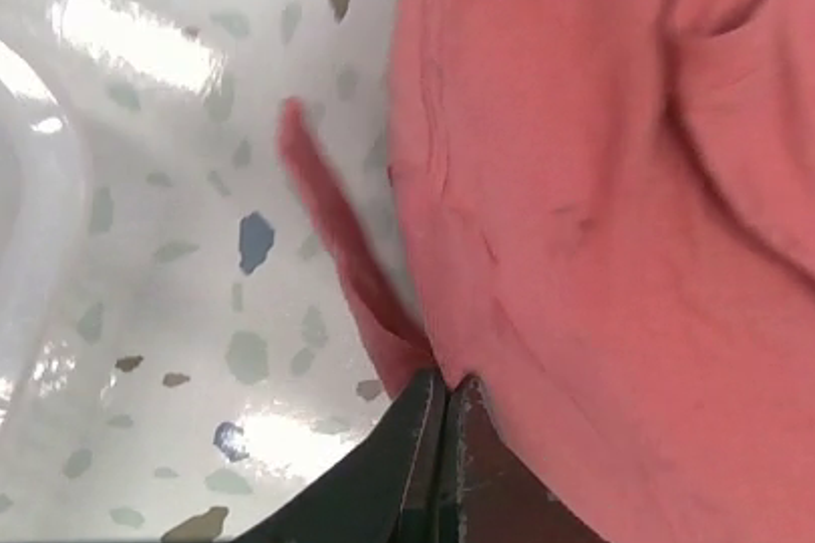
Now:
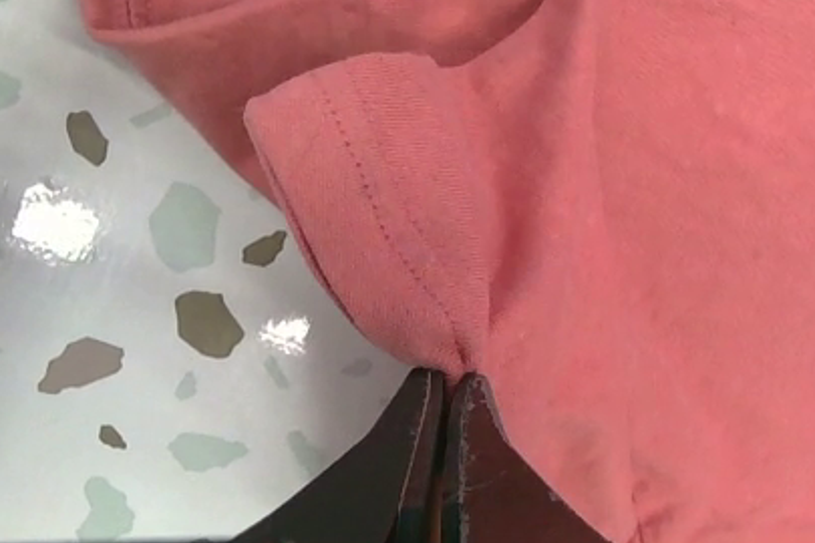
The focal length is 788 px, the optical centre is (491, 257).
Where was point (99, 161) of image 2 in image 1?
out of view
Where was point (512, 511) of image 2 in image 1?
on the gripper
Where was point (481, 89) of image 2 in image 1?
hidden
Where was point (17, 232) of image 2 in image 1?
out of view
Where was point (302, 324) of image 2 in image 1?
out of view
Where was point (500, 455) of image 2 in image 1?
on the gripper
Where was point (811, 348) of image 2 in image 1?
out of view
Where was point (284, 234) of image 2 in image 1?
out of view
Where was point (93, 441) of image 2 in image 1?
out of view
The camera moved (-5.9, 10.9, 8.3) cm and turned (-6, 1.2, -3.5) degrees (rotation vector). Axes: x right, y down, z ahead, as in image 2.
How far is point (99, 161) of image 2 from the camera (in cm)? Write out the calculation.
In image 1: out of view, so can't triangulate
Estimated depth ≈ 19.9 cm
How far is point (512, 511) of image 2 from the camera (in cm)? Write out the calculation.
In image 1: it moves with the camera, so can't triangulate
Estimated depth ≈ 8.2 cm
